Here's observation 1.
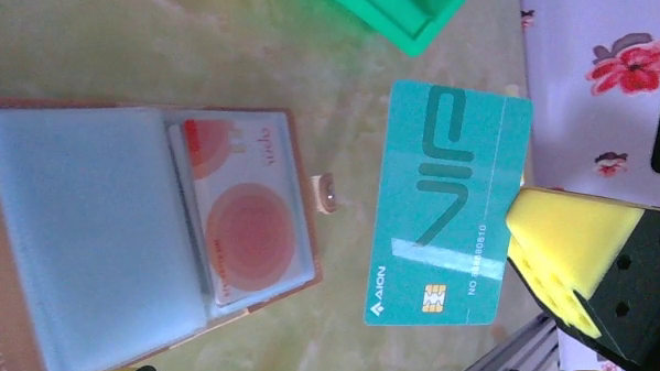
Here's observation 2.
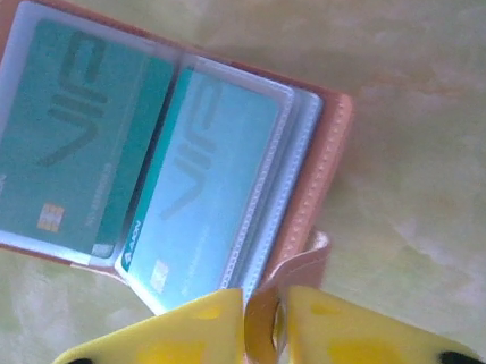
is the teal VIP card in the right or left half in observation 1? right
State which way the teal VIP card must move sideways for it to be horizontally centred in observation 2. right
